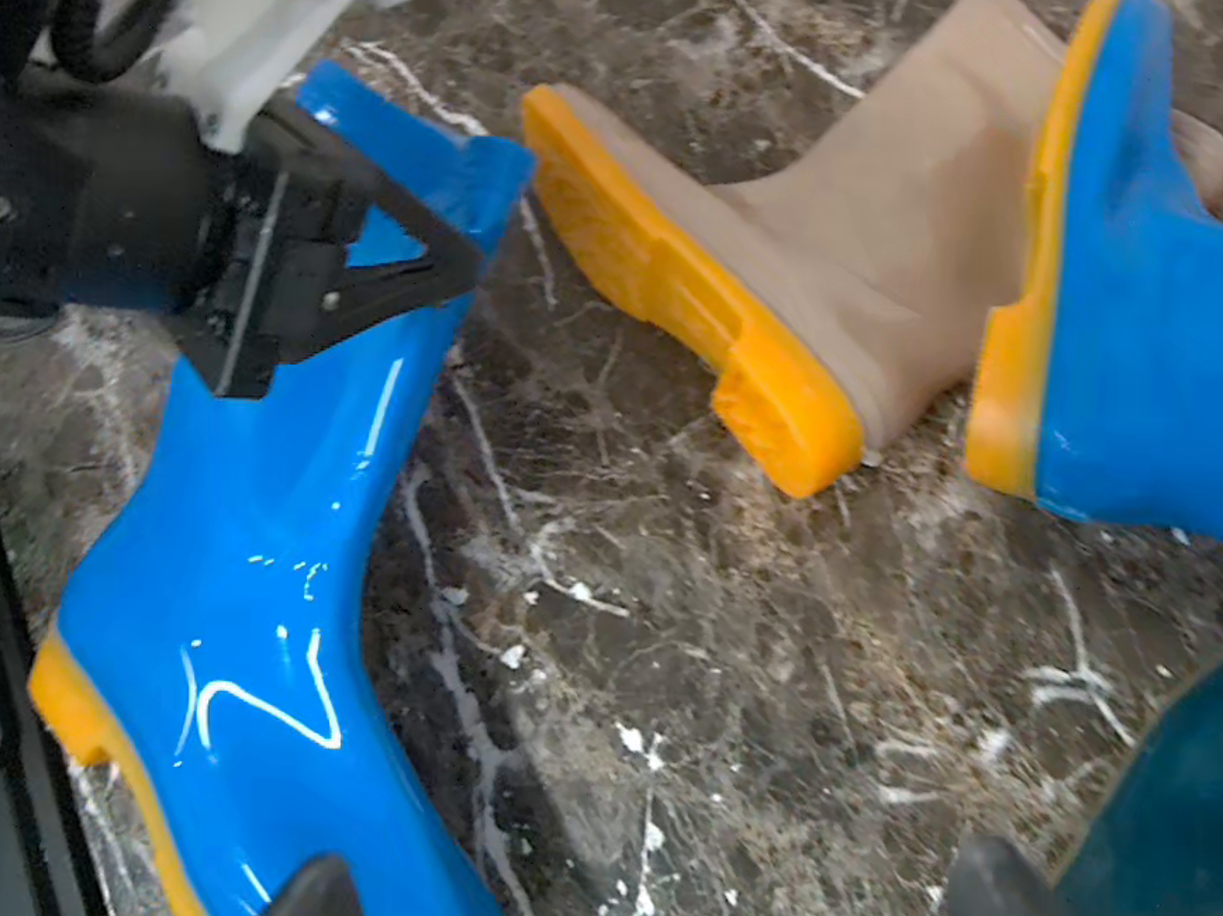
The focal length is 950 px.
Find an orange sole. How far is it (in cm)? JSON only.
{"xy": [783, 405], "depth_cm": 39.4}
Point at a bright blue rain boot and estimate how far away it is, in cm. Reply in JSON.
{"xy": [200, 669], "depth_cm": 33.2}
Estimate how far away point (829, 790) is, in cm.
38.4
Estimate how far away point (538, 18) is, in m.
0.586
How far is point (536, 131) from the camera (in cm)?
46.3
